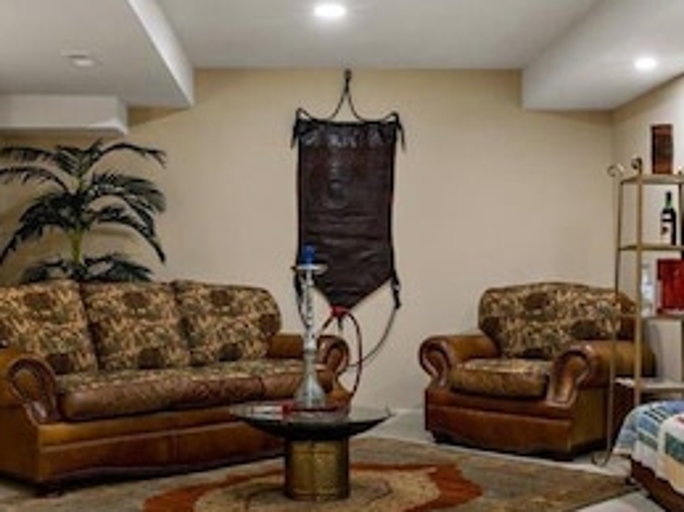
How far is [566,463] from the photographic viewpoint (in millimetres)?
5473

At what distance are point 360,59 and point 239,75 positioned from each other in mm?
907

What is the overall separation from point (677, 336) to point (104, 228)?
382cm

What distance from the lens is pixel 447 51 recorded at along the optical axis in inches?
262

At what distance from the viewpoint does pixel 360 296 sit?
7080 mm

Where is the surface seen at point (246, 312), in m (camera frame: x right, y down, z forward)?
(-0.61, 0.37, 6.34)

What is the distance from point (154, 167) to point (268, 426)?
3.25 meters

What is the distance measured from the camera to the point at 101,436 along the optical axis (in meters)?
4.75

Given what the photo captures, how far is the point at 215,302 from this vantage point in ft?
20.6

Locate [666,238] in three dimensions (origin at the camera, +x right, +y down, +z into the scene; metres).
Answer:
(1.90, -0.10, 5.95)

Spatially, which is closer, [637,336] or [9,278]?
[637,336]

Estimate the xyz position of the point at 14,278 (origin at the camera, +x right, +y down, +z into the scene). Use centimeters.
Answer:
(-226, 16, 675)

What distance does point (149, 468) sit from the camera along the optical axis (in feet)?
16.1

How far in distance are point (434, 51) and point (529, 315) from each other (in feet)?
6.04

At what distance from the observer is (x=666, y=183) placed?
564 cm

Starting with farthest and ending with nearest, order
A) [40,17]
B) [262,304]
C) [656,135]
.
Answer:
[262,304] → [656,135] → [40,17]

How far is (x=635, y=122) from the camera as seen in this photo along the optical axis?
22.6 ft

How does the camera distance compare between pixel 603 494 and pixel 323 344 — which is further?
pixel 323 344

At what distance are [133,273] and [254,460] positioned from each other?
5.73ft

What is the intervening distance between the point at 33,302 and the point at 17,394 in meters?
0.93

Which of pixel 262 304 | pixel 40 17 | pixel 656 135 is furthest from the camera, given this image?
pixel 262 304

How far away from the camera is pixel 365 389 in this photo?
7.10 m

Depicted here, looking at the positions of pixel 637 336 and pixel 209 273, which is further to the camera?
pixel 209 273
